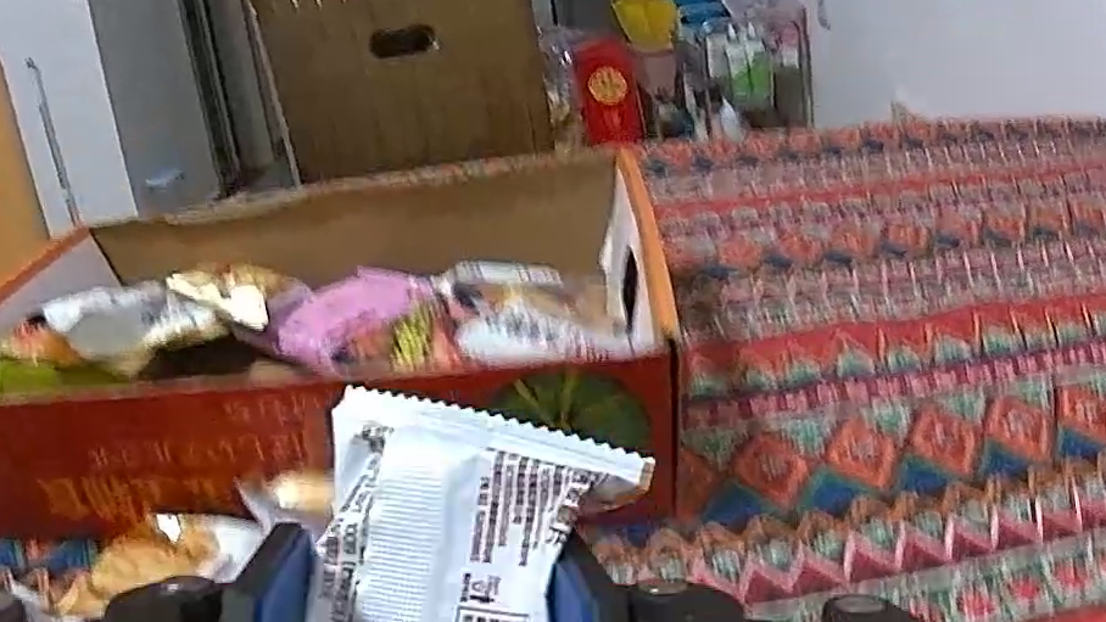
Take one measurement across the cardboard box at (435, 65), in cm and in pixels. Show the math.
True size ≈ 37.8 cm
Edges: (274, 93), (538, 48)
Size in pixels = √((538 - 274)² + (93 - 48)²) = 268 px
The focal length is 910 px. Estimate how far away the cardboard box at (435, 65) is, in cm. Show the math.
Depth = focal length · true size / size in pixels = 910 · 37.8 / 268 = 128.4 cm
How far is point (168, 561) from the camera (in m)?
0.294
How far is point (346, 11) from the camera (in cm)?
122.3
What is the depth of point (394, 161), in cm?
125.6
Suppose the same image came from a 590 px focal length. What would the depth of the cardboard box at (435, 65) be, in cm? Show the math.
Depth = focal length · true size / size in pixels = 590 · 37.8 / 268 = 83.2 cm
